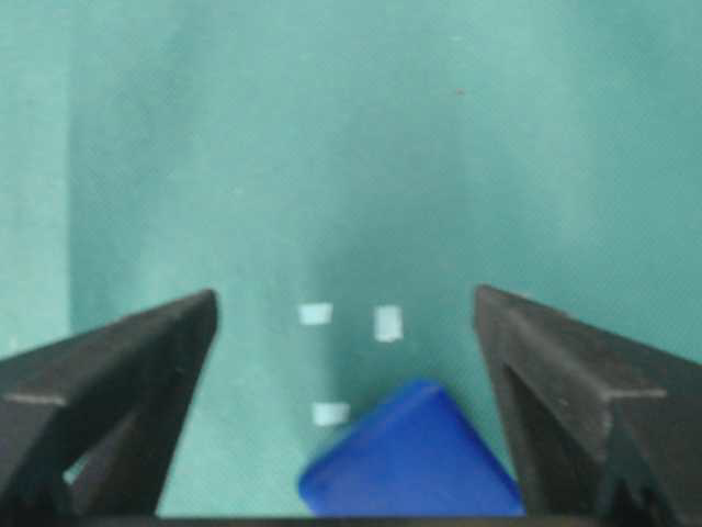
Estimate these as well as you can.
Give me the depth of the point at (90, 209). Approximately 21.2 centimetres.
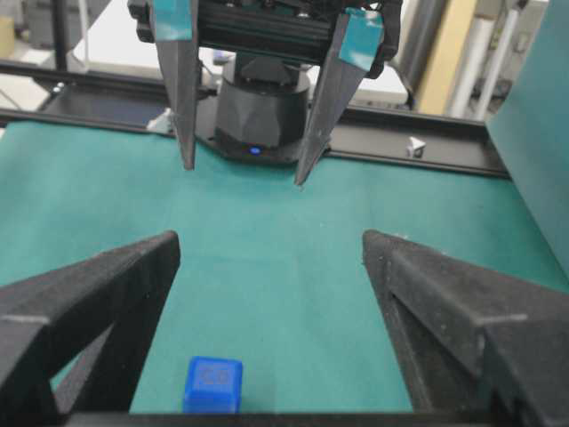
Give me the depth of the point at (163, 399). Approximately 43.5 centimetres.
